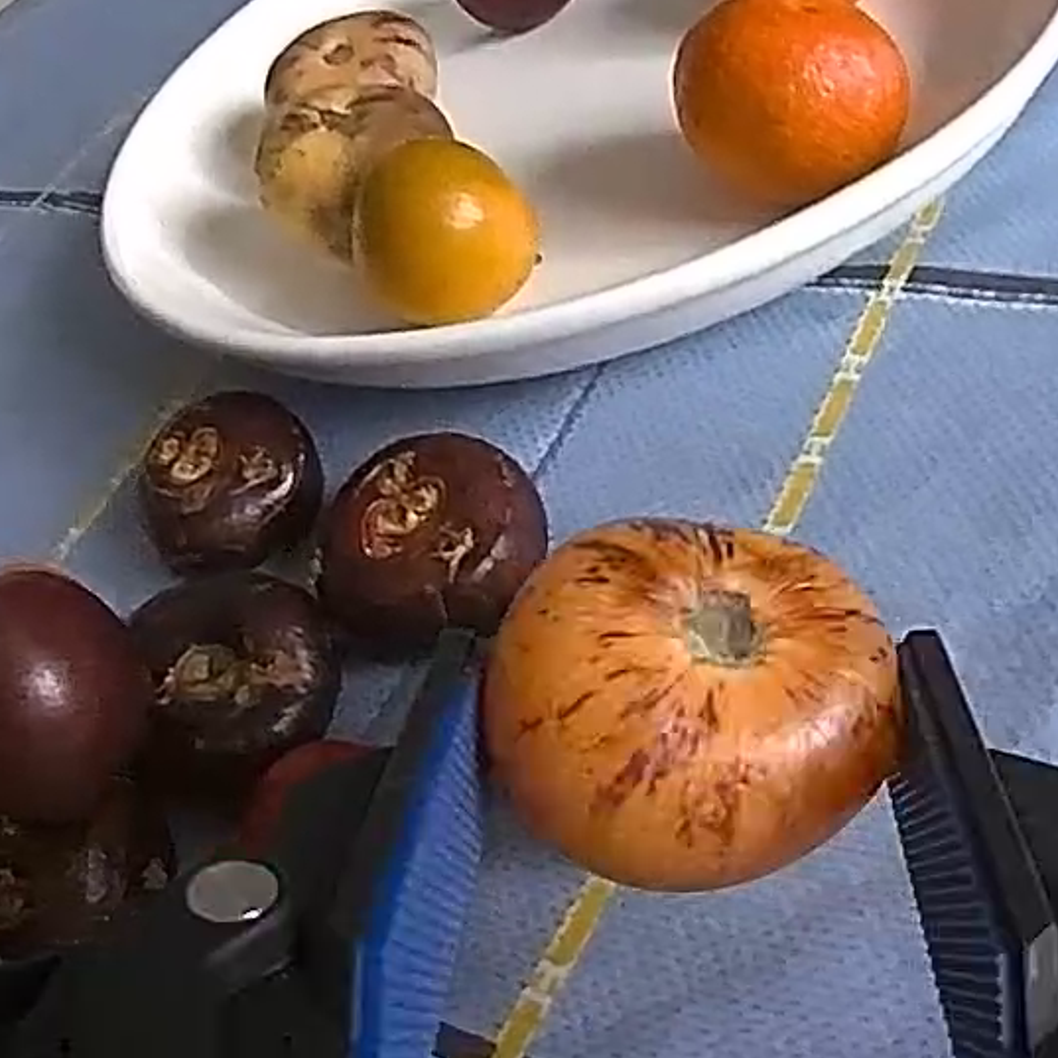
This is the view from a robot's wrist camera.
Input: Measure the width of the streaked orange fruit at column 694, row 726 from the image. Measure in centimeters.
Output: 3.9 centimeters.
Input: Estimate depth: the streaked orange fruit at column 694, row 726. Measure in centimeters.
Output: 10.2 centimeters.
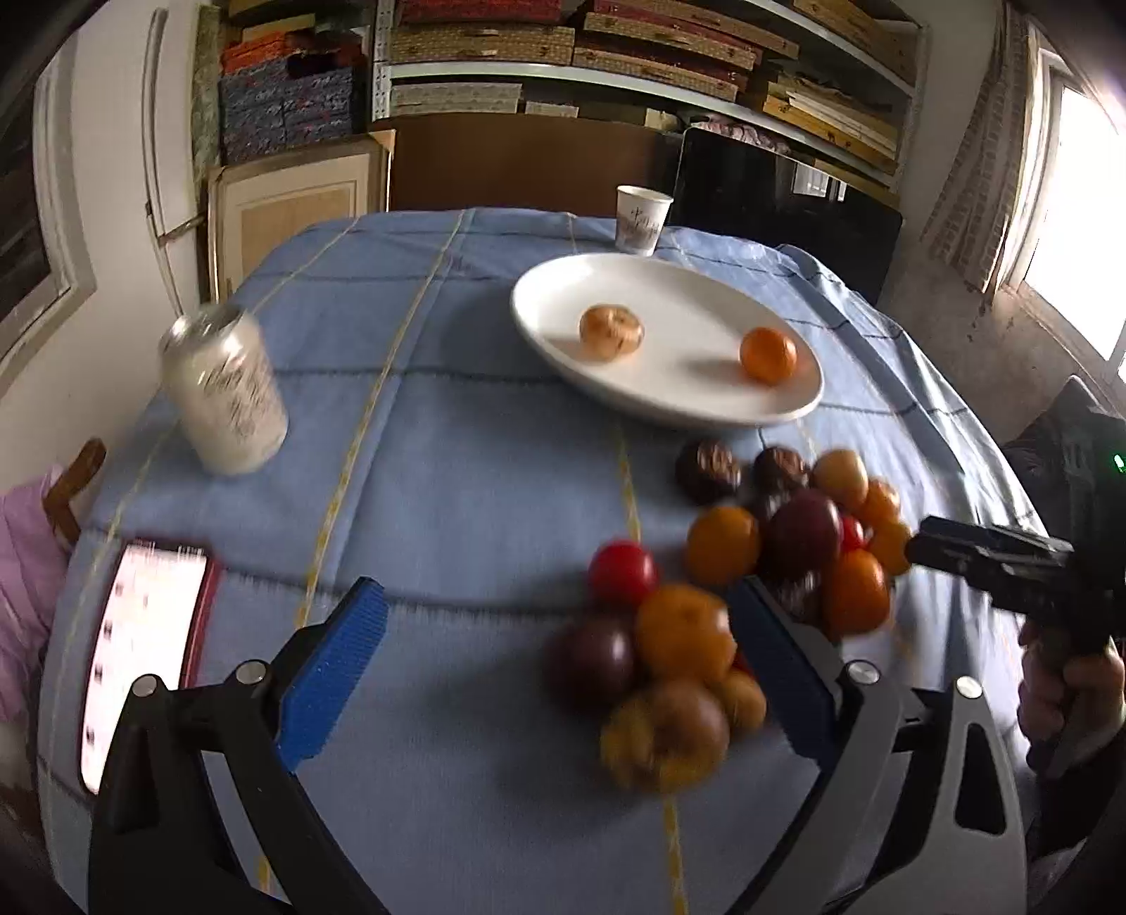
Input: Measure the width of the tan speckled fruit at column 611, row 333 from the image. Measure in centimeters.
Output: 4.6 centimeters.
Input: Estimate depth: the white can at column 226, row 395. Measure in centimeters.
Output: 17.1 centimeters.
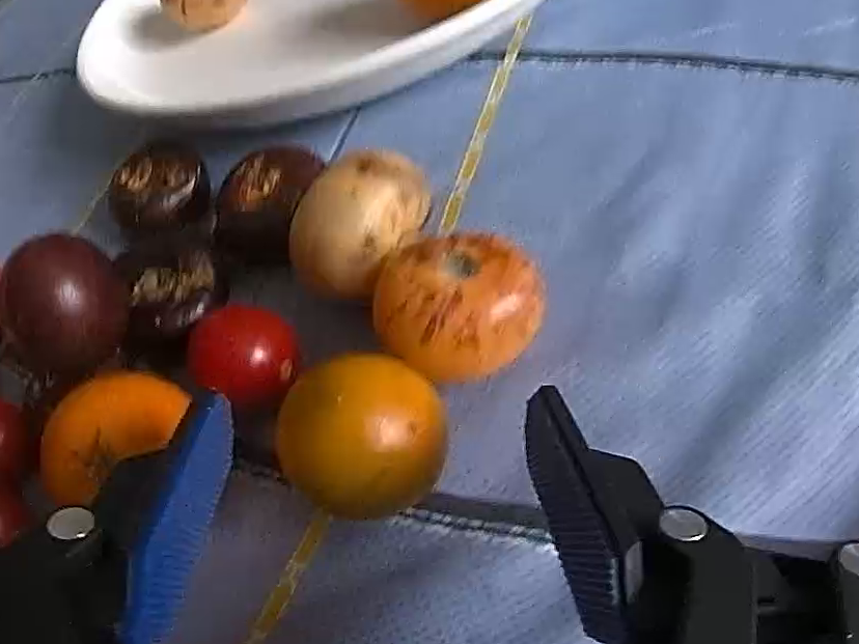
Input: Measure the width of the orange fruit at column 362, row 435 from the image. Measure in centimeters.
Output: 3.8 centimeters.
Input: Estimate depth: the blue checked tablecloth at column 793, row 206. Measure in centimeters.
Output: 15.7 centimeters.
